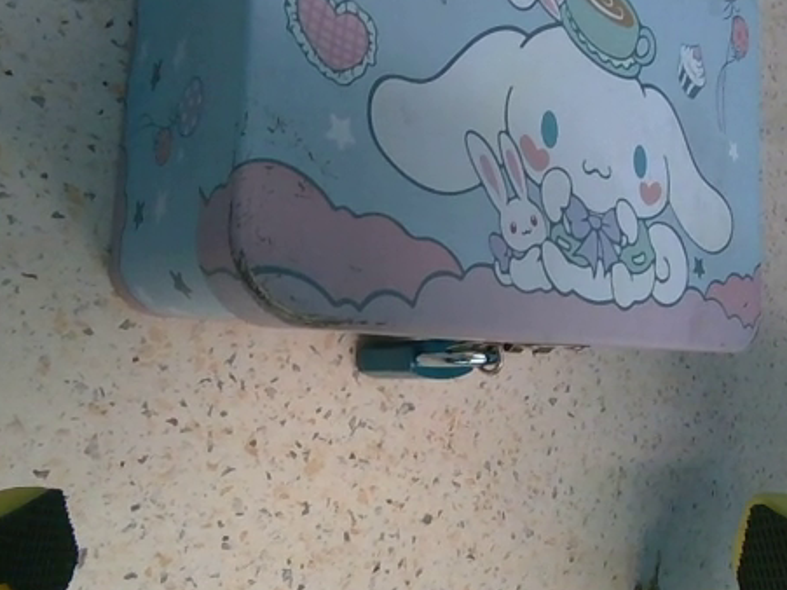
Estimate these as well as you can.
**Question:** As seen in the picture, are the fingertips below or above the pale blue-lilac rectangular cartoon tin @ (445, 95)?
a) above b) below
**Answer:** b

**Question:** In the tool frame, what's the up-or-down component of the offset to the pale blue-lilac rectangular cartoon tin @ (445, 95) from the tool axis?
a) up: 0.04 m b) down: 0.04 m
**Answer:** a

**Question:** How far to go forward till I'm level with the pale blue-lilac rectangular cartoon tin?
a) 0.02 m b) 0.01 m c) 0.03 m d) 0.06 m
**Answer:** d

